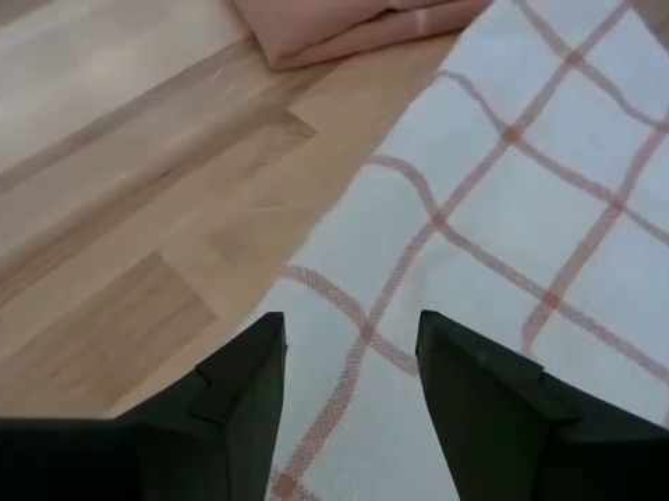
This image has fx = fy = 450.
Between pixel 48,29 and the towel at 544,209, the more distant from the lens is pixel 48,29.
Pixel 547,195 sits 22.6 cm from the camera.
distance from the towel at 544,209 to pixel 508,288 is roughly 5.0 cm
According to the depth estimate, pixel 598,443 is 5.0 cm from the camera.
